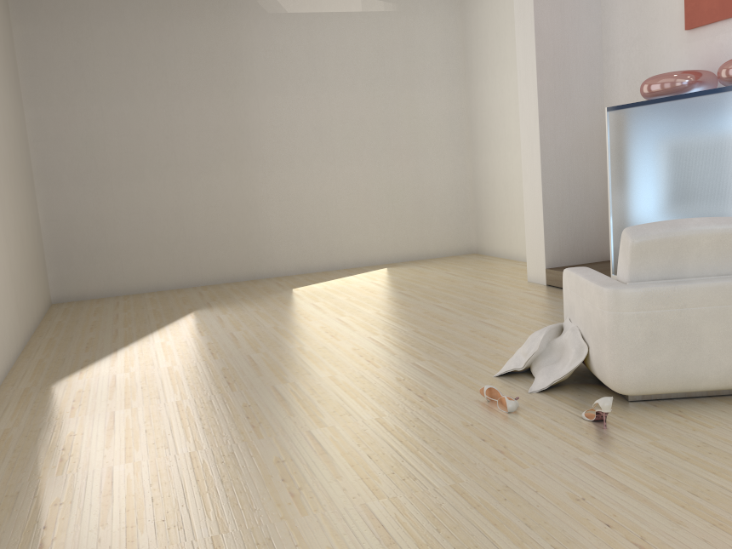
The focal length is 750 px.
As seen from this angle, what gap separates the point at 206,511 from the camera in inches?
110

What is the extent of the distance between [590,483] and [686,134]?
10.9ft

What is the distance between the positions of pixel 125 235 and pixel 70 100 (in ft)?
5.33

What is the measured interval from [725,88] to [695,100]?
0.88ft

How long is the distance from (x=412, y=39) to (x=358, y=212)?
2.30 meters

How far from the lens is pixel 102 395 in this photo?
14.9 feet

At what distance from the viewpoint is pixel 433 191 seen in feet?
32.8

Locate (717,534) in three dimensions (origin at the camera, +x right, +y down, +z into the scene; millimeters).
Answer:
(1094, 809, 2336)

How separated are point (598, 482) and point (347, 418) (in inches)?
53.4

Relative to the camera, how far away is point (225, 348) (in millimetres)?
5573

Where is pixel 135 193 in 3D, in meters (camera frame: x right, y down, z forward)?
(-2.70, -0.95, 8.85)

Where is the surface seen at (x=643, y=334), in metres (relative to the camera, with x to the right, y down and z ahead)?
(1.28, 0.28, 3.49)

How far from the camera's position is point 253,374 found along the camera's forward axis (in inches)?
187

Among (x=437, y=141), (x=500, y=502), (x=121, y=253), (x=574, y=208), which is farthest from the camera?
(x=437, y=141)

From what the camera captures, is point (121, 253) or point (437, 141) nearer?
point (121, 253)

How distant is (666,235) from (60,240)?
7.10 m

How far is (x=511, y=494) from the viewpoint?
2.74 meters

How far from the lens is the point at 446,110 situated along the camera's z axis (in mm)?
9918

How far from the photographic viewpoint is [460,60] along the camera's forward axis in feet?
32.5

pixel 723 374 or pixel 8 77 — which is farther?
pixel 8 77

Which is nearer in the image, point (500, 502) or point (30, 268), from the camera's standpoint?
point (500, 502)

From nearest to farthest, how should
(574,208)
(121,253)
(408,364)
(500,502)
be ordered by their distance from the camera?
1. (500,502)
2. (408,364)
3. (574,208)
4. (121,253)

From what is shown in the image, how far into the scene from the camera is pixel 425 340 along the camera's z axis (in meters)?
5.33
